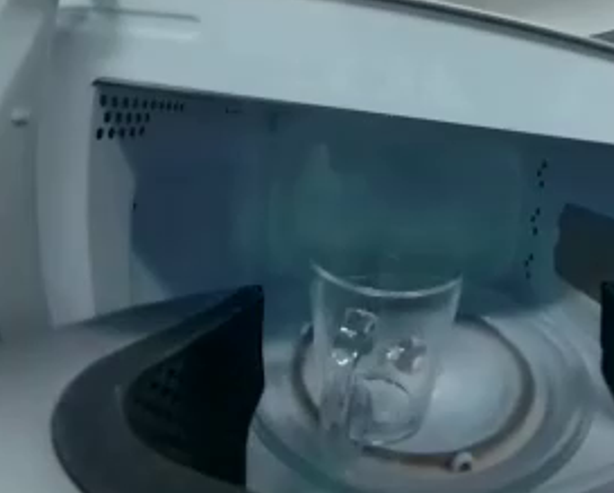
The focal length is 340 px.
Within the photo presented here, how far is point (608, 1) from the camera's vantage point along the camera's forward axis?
69.74 inches

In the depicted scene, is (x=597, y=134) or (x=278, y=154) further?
(x=278, y=154)

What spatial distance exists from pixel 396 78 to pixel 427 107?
0.042 ft

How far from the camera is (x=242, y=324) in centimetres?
11.5

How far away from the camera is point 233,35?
0.294ft

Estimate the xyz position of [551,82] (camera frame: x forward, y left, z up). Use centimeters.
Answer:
(7.8, -7.4, 4.7)

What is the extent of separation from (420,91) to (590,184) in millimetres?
241

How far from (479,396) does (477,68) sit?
222 millimetres

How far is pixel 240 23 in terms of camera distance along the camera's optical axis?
0.09 meters

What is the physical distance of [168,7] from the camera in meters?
0.09

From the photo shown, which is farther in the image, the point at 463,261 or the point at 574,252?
the point at 463,261

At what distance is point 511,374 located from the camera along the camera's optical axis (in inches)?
9.24

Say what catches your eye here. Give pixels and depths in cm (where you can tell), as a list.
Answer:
- cup [380,351]
- turntable [515,396]: 21.4 cm

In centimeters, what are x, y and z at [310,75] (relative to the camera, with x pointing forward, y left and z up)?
(9.0, 0.1, 4.7)

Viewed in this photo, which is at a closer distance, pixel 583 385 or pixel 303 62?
pixel 303 62

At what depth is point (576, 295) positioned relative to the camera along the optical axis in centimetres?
25.0

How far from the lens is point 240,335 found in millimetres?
114

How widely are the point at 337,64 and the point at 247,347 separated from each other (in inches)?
3.57
